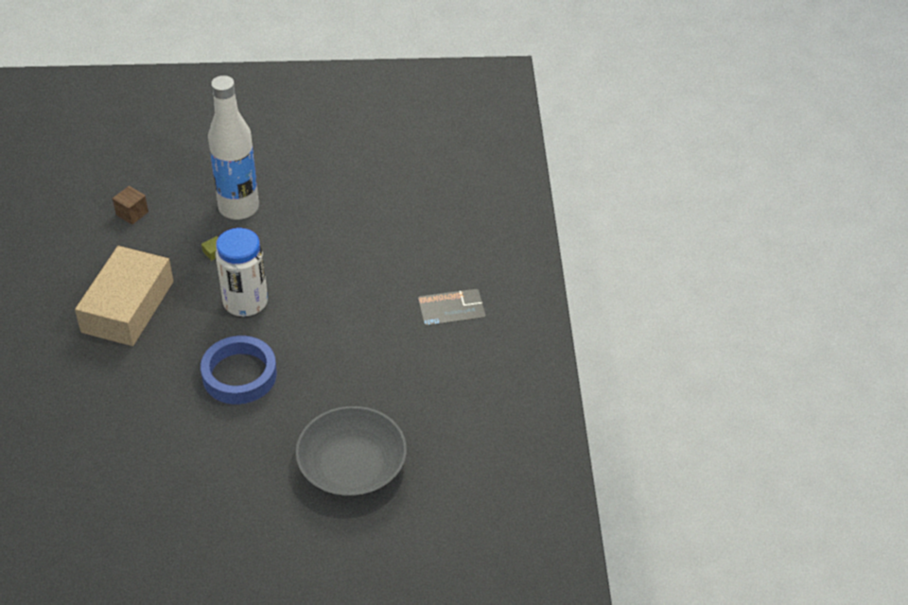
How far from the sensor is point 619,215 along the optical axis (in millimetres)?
3334

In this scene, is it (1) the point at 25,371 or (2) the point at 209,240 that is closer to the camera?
(1) the point at 25,371

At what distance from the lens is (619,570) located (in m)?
2.689

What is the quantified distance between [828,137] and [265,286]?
1.980 metres

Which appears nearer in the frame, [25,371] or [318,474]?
[318,474]

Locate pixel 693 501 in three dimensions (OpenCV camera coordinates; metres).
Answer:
(0.465, 0.386, 2.797)

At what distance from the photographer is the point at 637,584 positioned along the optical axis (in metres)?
2.669

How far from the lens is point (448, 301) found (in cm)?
201.9

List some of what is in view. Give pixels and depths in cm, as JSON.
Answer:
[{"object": "bowl", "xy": [351, 450], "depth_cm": 183.8}, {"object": "jar", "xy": [241, 272], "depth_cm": 192.5}]

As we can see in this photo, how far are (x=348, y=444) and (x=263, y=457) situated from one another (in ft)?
0.357

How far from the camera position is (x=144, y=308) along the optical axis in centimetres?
196.1

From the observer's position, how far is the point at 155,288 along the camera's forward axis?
78.04 inches

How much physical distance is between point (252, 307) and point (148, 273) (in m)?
0.151

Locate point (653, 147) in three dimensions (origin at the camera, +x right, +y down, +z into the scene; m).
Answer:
(0.482, -0.375, 3.494)

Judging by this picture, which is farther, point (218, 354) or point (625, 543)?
point (625, 543)

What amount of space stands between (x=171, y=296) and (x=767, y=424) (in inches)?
55.02

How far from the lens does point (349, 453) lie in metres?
1.835

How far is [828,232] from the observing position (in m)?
3.307
